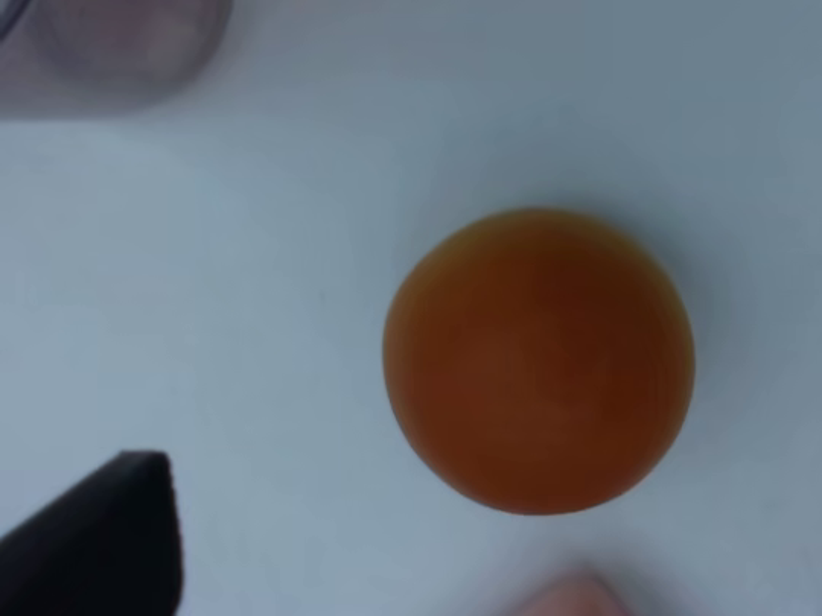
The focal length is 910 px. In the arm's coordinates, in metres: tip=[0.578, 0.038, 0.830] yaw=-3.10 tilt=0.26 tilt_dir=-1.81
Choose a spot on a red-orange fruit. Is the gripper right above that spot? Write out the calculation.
Red-orange fruit: pixel (539, 342)
Where the gripper would land: (480, 352)
Gap right in the picture ~ 0.012 m
Gap up in the picture ~ 0.002 m
Picture right, in the arm's axes = (cos(yaw), sin(yaw)) = (cos(-3.10), sin(-3.10)) = (-0.999, -0.042)
Picture up, in the arm's axes = (-sin(yaw), cos(yaw)) = (0.042, -0.999)
Move = gap right * picture right + gap up * picture up = 0.012 * (-0.999, -0.042) + 0.002 * (0.042, -0.999) = (-0.012, -0.003) m
New position = tip + move = (0.578, 0.038) + (-0.012, -0.003) = (0.566, 0.035) m
Length of the move = sqrt((-0.012)**2 + (-0.003)**2) = 0.012 m
Lined up (within 0.02 m)? 0.012 < 0.02, so yes
